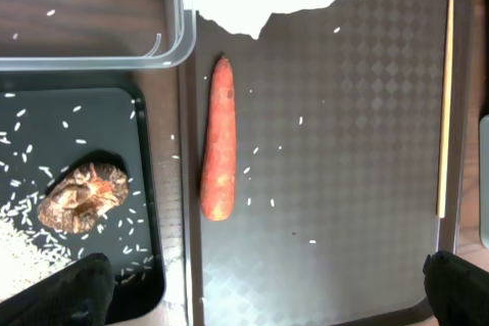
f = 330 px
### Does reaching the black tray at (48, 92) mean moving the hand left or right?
Looks like left.

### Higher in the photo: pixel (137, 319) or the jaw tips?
In the photo, the jaw tips appear higher than pixel (137, 319).

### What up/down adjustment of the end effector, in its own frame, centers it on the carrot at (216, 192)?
The gripper should go 3.1 in down.

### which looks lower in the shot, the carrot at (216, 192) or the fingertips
In the shot, the fingertips appear lower than the carrot at (216, 192).

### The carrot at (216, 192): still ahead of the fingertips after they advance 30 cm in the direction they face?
no

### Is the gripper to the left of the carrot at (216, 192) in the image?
no

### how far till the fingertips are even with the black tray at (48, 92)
Something like 6.7 in.

